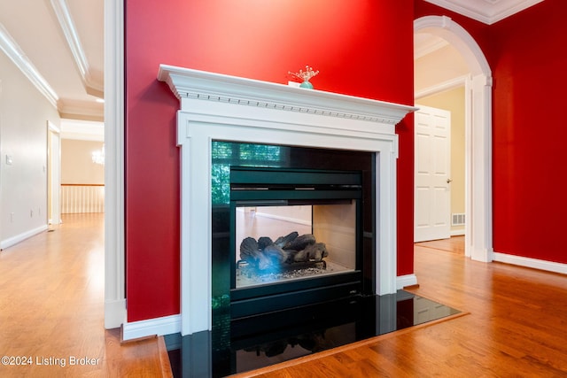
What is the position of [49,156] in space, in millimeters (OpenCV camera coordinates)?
(-4575, -640, 6027)

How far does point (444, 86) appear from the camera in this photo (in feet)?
14.1

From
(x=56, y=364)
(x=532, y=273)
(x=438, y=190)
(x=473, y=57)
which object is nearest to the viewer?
(x=56, y=364)

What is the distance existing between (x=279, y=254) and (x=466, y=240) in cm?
271

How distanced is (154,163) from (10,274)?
2.33m

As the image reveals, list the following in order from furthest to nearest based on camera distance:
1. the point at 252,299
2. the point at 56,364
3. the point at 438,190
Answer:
the point at 438,190
the point at 252,299
the point at 56,364

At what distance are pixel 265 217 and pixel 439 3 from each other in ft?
9.39

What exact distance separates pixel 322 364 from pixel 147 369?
77 cm

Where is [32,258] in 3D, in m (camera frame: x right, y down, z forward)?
(-2.81, 0.78, 3.45)

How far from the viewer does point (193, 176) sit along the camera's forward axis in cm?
169

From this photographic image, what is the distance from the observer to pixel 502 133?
136 inches

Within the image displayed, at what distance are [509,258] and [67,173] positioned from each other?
11.7 meters

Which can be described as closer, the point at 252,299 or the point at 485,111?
the point at 252,299

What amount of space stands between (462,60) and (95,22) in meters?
4.65

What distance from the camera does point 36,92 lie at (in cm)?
522

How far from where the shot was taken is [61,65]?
4598 mm

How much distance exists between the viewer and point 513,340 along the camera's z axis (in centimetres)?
161

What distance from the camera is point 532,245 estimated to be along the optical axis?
3.18m

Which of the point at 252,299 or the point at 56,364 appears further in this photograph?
the point at 252,299

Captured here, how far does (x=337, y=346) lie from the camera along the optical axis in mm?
1539

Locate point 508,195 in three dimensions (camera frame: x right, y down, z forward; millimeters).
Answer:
(2477, 68, 3391)

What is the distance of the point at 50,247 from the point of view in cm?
410

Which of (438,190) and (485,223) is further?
(438,190)
